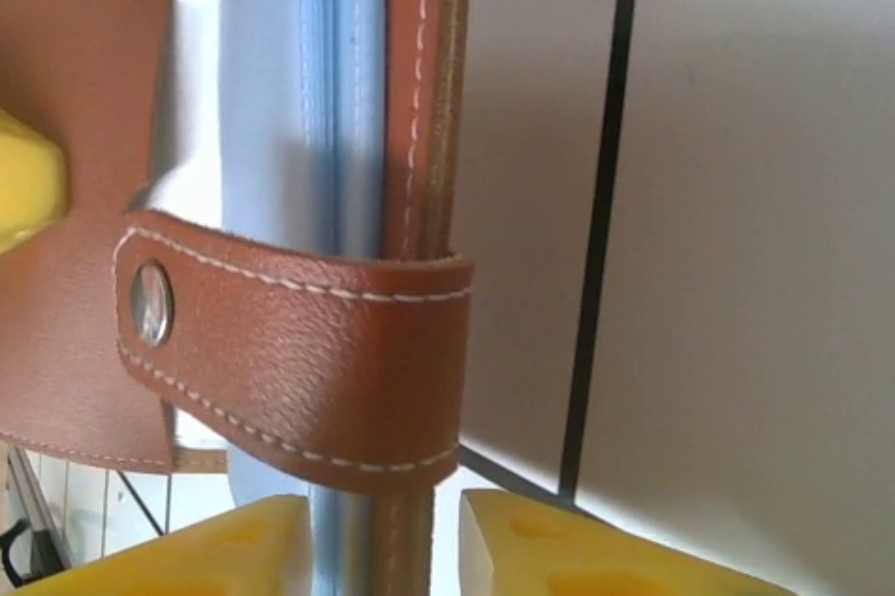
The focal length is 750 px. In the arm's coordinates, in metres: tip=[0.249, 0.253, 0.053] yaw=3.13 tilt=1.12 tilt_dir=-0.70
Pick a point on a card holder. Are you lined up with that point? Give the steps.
Card holder: pixel (296, 343)
Where the gripper would land, going straight down: (386, 530)
Gap right in the picture ≈ 0.009 m (measured in the arm's xy plane; from this camera angle, the point appears left of the landing spot)
Gap up in the picture ≈ 0.023 m
Picture right, in the arm's axes = (cos(yaw), sin(yaw)) = (cos(3.13), sin(3.13)) = (-1.000, 0.012)
Picture up, in the arm's axes = (-sin(yaw), cos(yaw)) = (-0.012, -1.000)
Move = gap right * picture right + gap up * picture up = 0.009 * (-1.000, 0.012) + 0.023 * (-0.012, -1.000) = (-0.009, -0.023) m
Target = tip + move = (0.249, 0.253) + (-0.009, -0.023) = (0.240, 0.230) m
Length of the move = sqrt((-0.009)^2 + (-0.023)^2) = 0.025 m
Lined up (within 0.02 m)? 0.025 >= 0.02, so no
